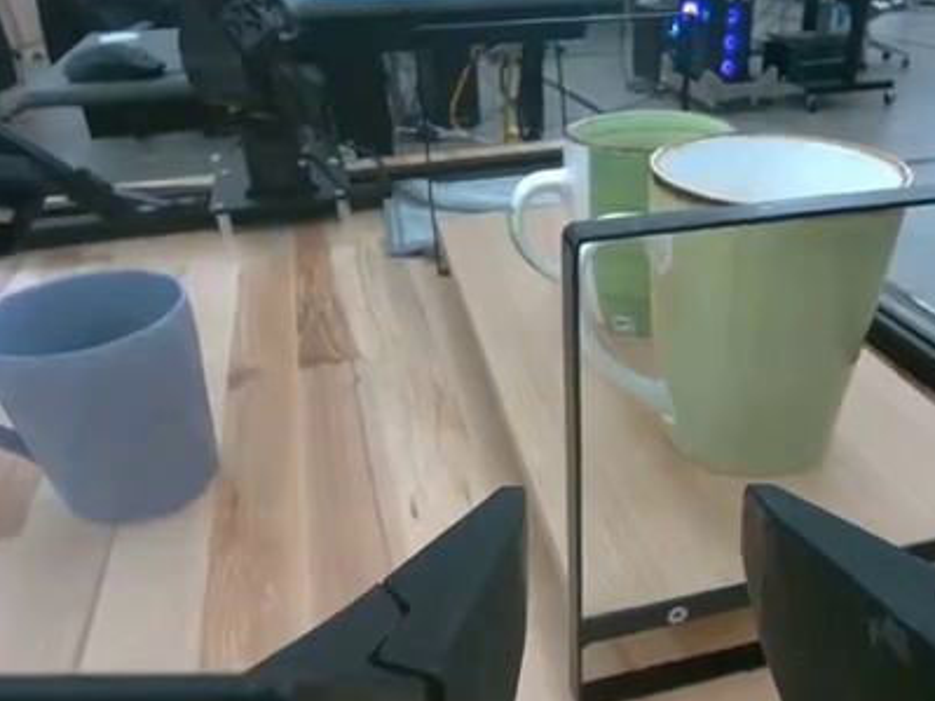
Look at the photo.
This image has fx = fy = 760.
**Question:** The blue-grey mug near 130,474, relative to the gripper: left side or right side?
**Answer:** left

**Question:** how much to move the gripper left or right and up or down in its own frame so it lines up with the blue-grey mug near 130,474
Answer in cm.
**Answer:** 20.9 centimetres left and 10.6 centimetres down

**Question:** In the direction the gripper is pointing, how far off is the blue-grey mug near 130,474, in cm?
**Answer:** 21.3 centimetres

